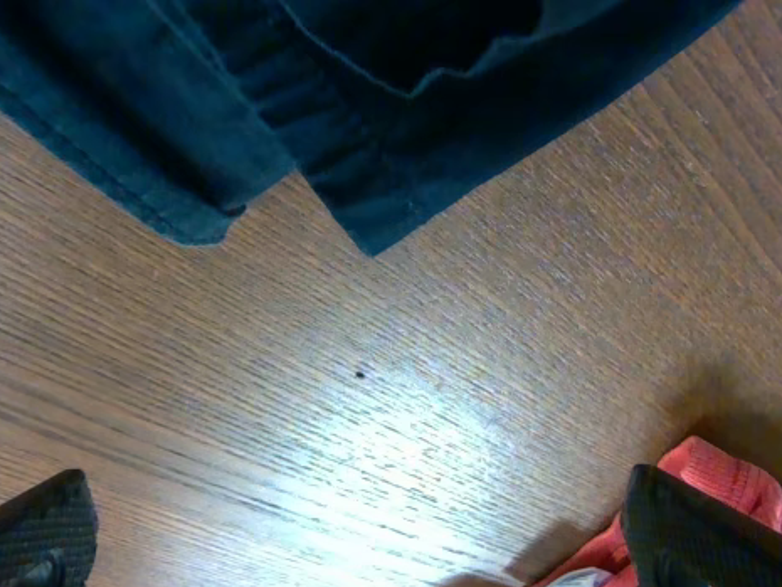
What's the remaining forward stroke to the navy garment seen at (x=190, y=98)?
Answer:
0.025 m
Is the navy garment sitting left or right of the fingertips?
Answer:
left
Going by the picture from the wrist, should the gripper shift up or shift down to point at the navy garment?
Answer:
up
